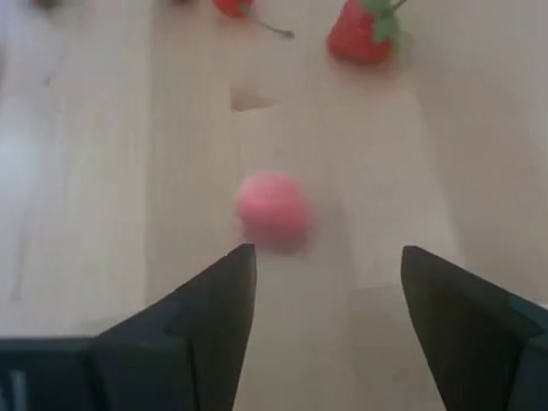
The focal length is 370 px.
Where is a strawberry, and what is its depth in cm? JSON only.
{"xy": [364, 32], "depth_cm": 17.4}
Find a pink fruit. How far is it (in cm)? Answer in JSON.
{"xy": [273, 209], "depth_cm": 14.5}
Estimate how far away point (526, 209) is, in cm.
16.0
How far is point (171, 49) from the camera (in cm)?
21.4
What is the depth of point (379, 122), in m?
0.182
